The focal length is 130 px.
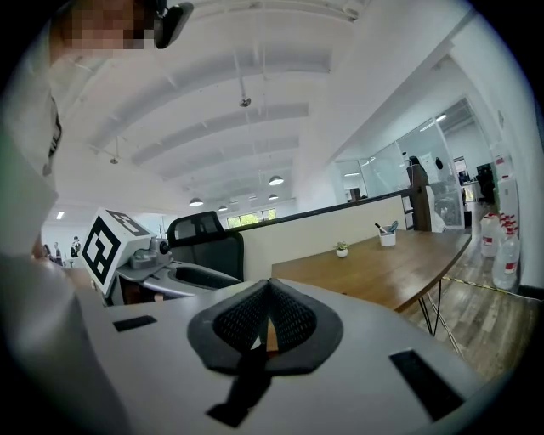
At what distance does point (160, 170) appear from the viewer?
11.824 ft

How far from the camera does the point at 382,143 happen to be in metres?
2.68

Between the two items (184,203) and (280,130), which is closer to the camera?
(280,130)

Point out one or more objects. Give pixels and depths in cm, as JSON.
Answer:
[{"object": "pen cup", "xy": [387, 238], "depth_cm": 56.8}]

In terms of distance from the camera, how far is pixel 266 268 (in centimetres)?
80.8

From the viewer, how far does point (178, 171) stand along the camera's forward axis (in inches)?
157.93

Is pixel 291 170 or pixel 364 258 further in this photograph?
pixel 291 170

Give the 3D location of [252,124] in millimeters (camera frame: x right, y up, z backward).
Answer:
(-532, 2455, -3032)

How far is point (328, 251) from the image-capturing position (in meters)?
0.80

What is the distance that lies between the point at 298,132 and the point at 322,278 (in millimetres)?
4319

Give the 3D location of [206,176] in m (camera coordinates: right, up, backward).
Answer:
(-2.664, 1.597, -4.840)

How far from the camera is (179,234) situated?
0.67 m

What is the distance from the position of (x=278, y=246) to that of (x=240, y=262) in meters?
0.26

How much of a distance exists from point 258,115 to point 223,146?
147.1 cm

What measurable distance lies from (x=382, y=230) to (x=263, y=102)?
11.232 feet

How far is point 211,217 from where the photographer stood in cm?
70.5

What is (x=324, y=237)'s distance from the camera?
32.57 inches

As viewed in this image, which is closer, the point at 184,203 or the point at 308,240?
the point at 308,240
